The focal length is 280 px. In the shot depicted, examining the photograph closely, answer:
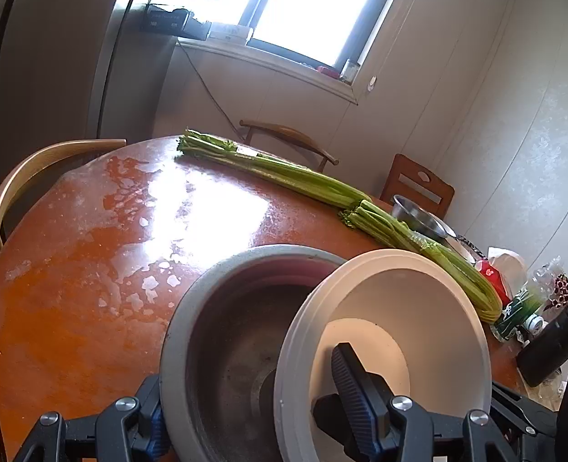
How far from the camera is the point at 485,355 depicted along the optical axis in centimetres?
9.7

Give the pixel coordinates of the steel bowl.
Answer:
(420, 220)

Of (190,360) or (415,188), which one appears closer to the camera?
(190,360)

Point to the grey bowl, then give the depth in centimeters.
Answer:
(224,368), 10.2 centimeters

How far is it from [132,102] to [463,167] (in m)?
1.574

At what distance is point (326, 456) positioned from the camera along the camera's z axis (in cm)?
9.3

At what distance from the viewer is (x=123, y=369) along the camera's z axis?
15.8 centimetres

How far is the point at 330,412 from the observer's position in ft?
0.313

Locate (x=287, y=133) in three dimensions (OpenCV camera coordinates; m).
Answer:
(0.020, -0.465, 1.276)

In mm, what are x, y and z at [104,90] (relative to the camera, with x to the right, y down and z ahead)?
(-502, -437, 613)

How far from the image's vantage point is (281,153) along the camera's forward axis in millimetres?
1361

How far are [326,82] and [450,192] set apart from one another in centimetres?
83.7

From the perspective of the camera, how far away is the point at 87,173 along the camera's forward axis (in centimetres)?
34.1

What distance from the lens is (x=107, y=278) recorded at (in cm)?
21.7

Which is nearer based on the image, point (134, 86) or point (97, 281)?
point (97, 281)

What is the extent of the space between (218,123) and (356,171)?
75.3 cm

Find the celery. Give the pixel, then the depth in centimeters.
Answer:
[315, 181], 56.2 centimeters

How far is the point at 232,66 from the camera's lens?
3.708 feet

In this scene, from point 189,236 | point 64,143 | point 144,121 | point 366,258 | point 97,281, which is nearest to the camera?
point 366,258

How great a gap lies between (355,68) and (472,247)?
99.2 cm
